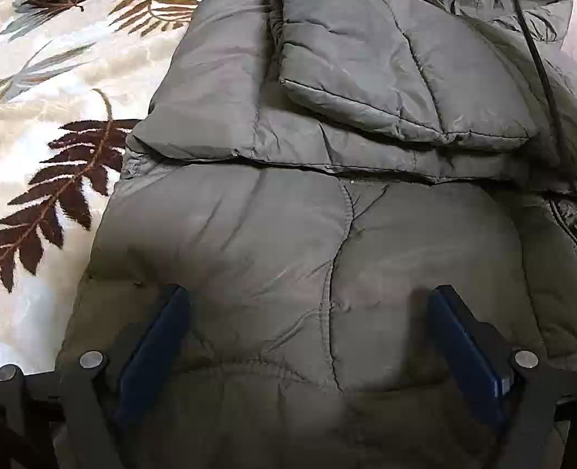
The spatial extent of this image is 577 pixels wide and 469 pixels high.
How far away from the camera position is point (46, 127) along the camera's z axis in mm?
167

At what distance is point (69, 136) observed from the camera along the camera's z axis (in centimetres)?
17.0

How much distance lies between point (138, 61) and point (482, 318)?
280mm

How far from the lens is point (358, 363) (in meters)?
0.105

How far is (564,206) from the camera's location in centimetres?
16.4

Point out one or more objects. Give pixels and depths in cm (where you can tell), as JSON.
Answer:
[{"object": "cream blanket", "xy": [10, 115]}, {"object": "large grey-green padded jacket", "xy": [312, 225], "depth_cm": 13.0}, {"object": "black cable", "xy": [539, 71]}]

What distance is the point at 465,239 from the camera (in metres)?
0.136

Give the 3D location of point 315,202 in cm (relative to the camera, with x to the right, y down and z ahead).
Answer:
(1.1, -1.3, 13.7)

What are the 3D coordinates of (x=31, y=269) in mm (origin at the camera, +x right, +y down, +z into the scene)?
(-129, 22, 133)

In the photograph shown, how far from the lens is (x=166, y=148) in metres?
0.137

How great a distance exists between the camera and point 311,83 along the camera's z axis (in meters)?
0.125

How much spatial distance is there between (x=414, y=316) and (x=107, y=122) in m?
0.200

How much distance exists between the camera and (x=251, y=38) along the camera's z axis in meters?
0.155

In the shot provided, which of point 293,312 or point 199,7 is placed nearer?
point 293,312

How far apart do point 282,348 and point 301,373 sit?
0.010m

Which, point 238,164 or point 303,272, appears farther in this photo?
point 238,164

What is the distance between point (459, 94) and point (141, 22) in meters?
0.306

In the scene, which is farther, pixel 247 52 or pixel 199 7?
pixel 199 7
